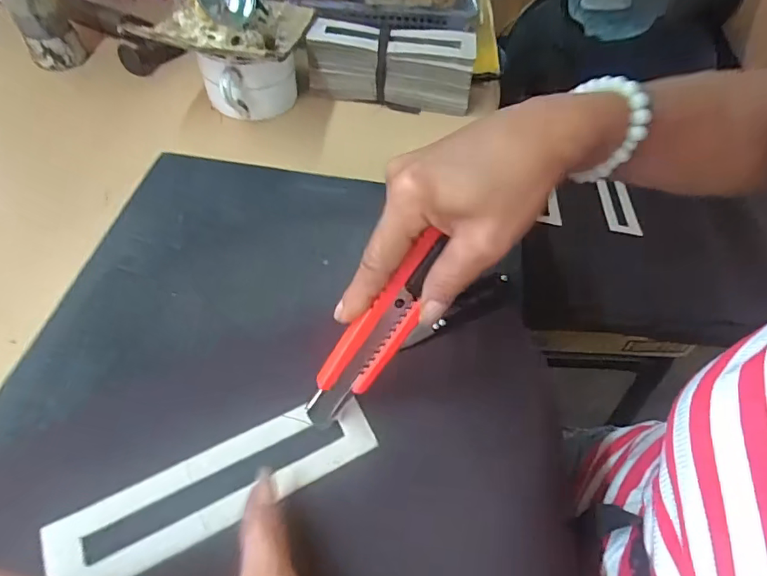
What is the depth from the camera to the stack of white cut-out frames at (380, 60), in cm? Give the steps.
Opposite edges: (307, 58), (473, 74)
Real span across the line of sight ≈ 16.6 cm
Span in pixels = √((473 - 307)² + (74 - 58)²) = 167 px
Focal length ≈ 490 px
Depth = focal length · real span / span in pixels = 490 · 16.6 / 167 = 48.7 cm
